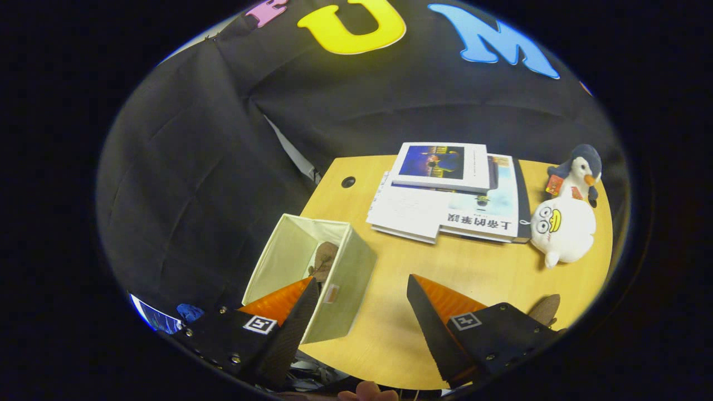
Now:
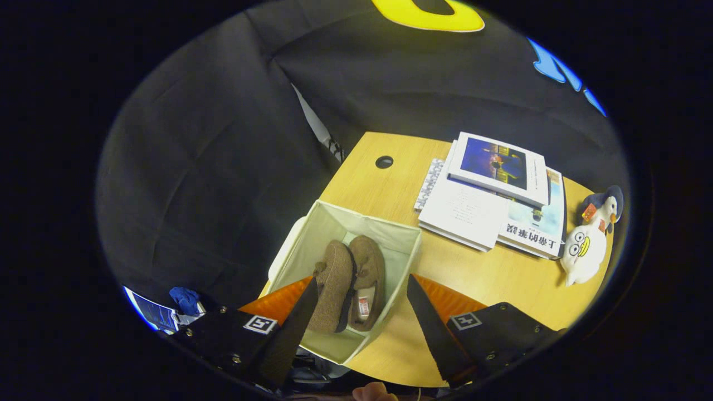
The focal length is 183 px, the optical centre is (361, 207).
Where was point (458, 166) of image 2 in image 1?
[398, 173]
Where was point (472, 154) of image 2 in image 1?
[411, 160]
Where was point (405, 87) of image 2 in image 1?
[356, 113]
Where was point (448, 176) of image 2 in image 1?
[392, 183]
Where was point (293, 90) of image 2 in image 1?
[270, 126]
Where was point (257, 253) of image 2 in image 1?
hidden
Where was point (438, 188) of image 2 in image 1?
[382, 194]
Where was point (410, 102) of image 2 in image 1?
[364, 125]
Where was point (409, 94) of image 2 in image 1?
[361, 119]
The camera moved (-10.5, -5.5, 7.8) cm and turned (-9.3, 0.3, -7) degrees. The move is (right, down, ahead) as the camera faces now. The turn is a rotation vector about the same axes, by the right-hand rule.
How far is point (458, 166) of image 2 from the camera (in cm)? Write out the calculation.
Match in image 1: (398, 173)
Lens distortion: too large to triangulate
Depth by eye ≈ 34.7 cm
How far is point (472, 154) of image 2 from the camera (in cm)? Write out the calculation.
Match in image 1: (411, 160)
Lens distortion: too large to triangulate
Depth by eye ≈ 35.0 cm
